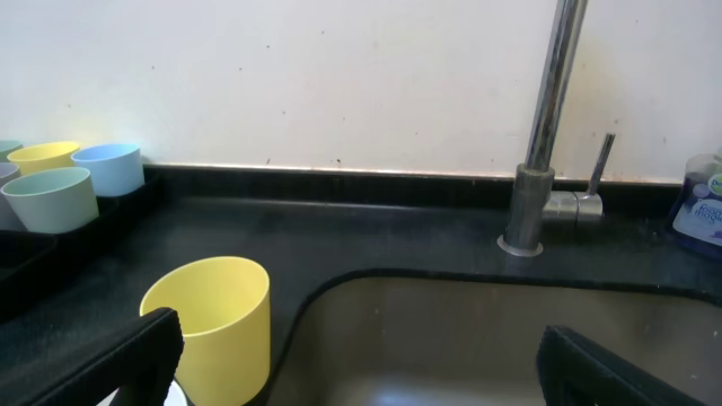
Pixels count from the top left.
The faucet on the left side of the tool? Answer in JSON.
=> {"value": false}
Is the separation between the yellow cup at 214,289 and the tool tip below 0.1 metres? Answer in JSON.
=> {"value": false}
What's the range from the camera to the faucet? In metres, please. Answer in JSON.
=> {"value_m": 0.371}
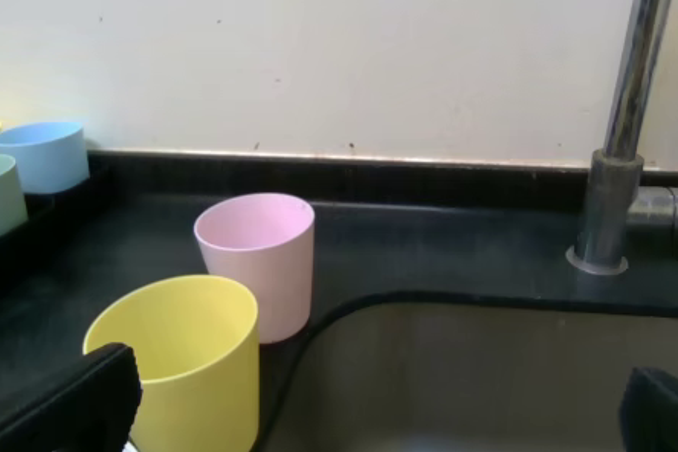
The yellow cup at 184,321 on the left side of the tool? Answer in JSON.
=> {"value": true}
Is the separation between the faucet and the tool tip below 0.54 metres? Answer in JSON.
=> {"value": true}
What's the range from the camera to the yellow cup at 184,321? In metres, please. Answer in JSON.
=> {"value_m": 0.265}
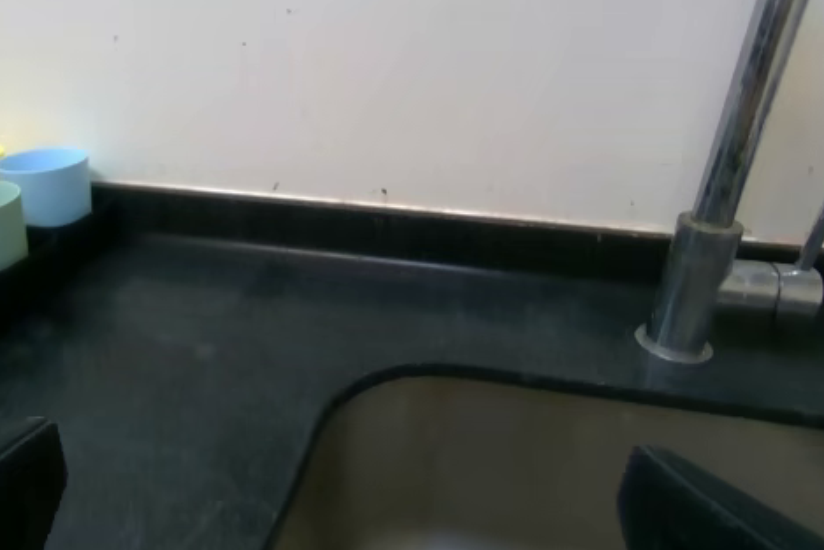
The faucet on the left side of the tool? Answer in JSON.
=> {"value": false}
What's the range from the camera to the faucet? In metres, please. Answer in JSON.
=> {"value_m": 0.354}
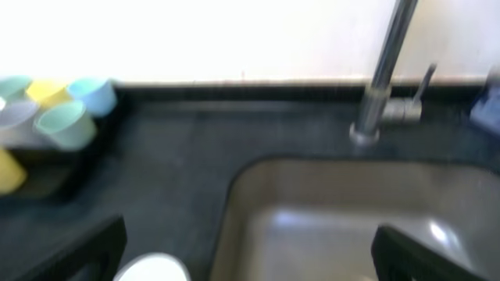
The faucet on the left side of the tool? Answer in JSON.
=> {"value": false}
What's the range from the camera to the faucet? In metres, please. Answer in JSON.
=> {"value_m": 0.427}
